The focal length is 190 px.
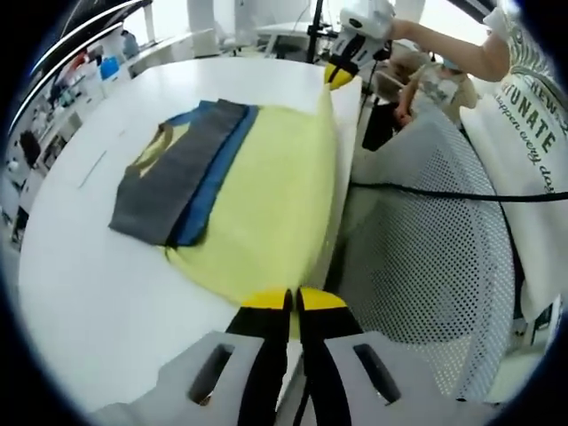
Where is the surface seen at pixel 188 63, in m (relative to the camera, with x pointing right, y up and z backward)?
(-0.463, 0.657, -0.556)

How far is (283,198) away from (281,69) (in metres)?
0.490

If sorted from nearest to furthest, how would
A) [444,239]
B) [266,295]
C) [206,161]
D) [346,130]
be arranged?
[266,295] → [444,239] → [206,161] → [346,130]

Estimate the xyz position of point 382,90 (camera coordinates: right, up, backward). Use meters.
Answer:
(0.753, 0.991, -1.212)

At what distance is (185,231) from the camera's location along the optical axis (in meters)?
0.214

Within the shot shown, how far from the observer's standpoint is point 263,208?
241mm

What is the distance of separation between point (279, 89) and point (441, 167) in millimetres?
410

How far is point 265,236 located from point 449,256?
197mm

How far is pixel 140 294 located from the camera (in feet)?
0.561

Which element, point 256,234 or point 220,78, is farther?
point 220,78

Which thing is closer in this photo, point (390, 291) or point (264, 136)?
point (390, 291)

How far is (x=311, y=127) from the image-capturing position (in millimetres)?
328

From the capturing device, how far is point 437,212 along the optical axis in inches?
5.46

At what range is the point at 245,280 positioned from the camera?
7.64 inches

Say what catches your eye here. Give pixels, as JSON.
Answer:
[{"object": "black cable", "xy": [445, 193]}, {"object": "white round table", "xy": [84, 293]}, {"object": "lettered white shirt", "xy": [532, 115]}]

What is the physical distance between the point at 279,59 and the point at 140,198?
0.652 m

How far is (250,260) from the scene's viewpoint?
20.6 centimetres

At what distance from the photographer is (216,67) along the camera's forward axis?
492 millimetres
